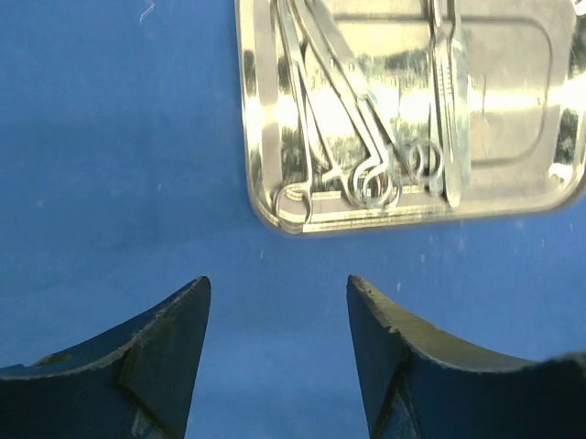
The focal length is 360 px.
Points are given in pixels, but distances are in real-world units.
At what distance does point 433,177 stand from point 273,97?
0.118m

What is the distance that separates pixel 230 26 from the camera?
0.649 ft

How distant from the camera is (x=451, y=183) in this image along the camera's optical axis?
24.3cm

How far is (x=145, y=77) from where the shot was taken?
19.6cm

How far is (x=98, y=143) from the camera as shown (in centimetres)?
19.9

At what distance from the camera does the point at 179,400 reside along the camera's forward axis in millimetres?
106

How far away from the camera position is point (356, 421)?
0.272 metres

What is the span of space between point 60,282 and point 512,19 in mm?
325

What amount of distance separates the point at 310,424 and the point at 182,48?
0.269 metres

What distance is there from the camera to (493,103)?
236 millimetres

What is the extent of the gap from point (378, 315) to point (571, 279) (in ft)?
0.868

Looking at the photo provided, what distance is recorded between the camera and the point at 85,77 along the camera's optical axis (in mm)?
191

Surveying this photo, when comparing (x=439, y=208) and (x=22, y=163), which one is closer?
(x=22, y=163)

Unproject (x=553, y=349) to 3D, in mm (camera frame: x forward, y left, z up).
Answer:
(291, -210, -105)

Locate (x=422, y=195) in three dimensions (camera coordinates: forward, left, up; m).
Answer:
(0.241, -0.083, 0.018)

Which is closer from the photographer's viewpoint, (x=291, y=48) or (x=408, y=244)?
(x=291, y=48)

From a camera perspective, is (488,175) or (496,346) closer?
(488,175)
